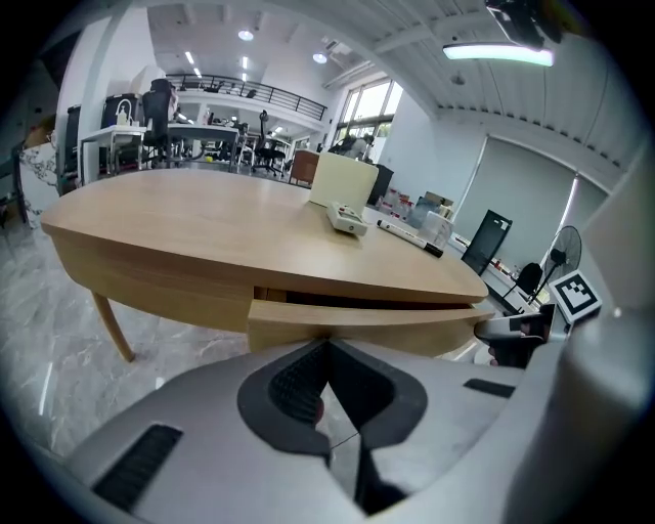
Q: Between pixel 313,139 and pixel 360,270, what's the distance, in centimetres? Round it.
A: Roughly 709 cm
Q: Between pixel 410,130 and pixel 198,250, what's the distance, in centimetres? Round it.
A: Roughly 449 cm
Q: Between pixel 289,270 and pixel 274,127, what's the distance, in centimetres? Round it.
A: Roughly 809 cm
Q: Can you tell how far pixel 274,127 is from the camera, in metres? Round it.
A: Roughly 5.26 m
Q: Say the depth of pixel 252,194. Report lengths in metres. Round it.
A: Roughly 0.24 m
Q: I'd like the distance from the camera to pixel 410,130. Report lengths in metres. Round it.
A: Roughly 2.67 m
